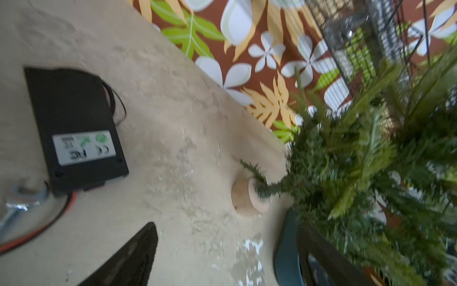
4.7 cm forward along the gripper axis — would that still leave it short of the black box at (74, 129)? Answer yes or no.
yes
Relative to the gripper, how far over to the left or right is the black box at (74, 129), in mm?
Seen from the wrist camera, the black box at (74, 129) is offset from the fingertips by 175 mm left.
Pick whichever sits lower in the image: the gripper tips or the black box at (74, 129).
In the image, the gripper tips appear lower than the black box at (74, 129).
